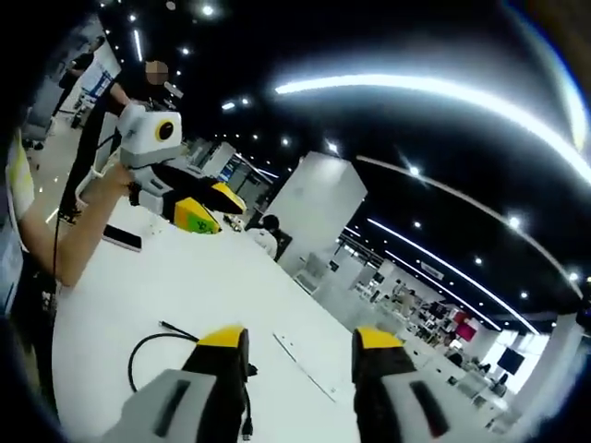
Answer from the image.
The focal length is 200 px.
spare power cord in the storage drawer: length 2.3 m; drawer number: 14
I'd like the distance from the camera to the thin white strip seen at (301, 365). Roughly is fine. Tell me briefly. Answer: 0.5 m or so.
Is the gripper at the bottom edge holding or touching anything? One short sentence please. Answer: No, there's nothing held between its jaws.
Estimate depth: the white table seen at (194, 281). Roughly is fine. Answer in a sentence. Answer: I'd estimate 0.5 m.
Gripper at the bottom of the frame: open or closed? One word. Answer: Open
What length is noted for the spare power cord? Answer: 2.3 m
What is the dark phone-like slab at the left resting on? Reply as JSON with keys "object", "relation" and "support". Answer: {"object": "dark phone-like slab", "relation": "on", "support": "white table"}
